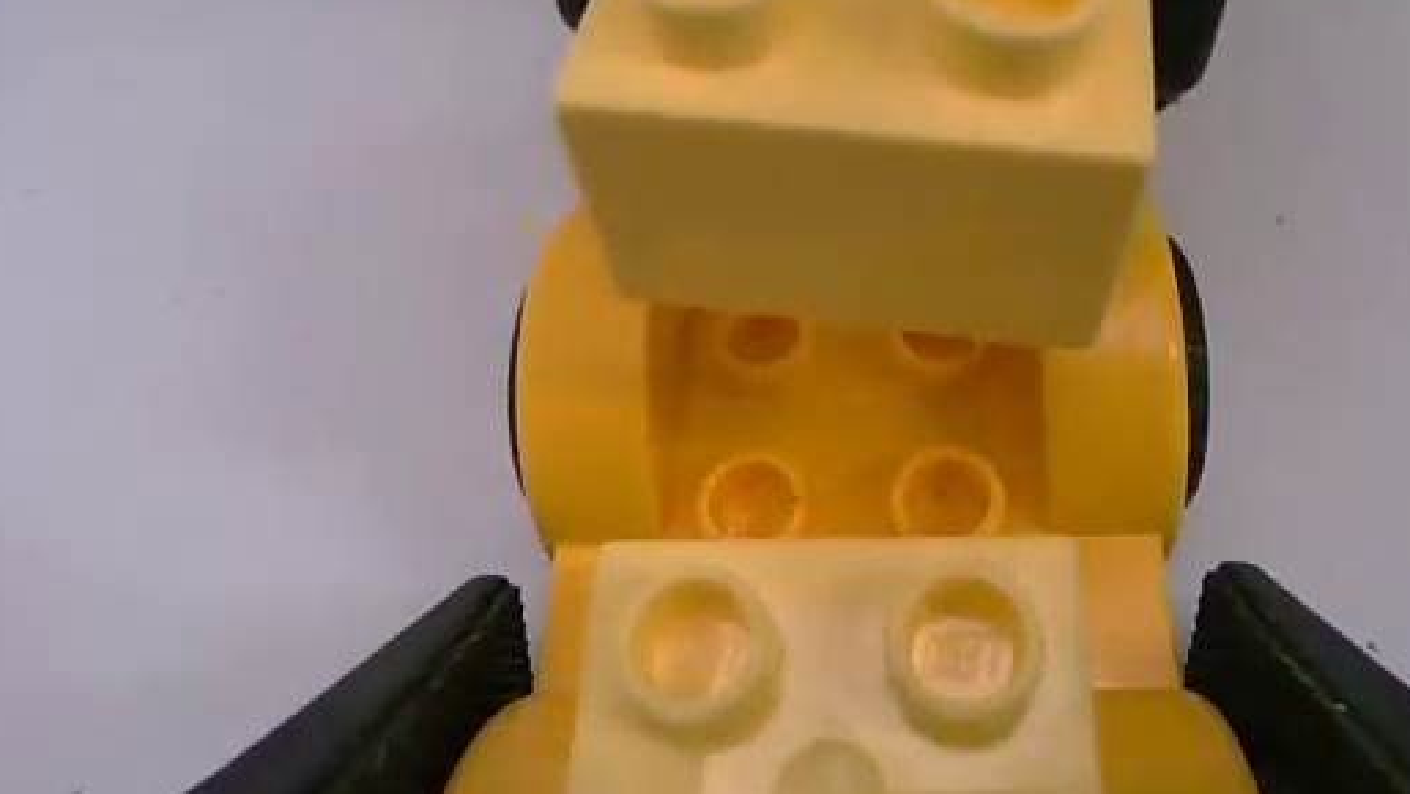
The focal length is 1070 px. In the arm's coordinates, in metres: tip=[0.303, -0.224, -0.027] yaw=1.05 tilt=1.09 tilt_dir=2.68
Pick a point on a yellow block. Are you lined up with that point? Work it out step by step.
Yellow block: pixel (858, 75)
Going straight down, the gripper lands at: (866, 631)
Gap right in the picture: about 0.006 m
Gap up in the picture: about 0.014 m
Picture right, in the arm's axes = (cos(yaw), sin(yaw)) = (cos(1.05), sin(1.05)) = (0.498, 0.867)
Picture up, in the arm's axes = (-sin(yaw), cos(yaw)) = (-0.867, 0.498)
Move = gap right * picture right + gap up * picture up = 0.006 * (0.498, 0.867) + 0.014 * (-0.867, 0.498) = (-0.009, 0.012) m
Goal = tip + move = (0.303, -0.224) + (-0.009, 0.012) = (0.294, -0.212) m
Length of the move = sqrt((-0.009)^2 + 0.012^2) = 0.015 m
Lined up (within 0.02 m)? 0.015 < 0.02, so yes
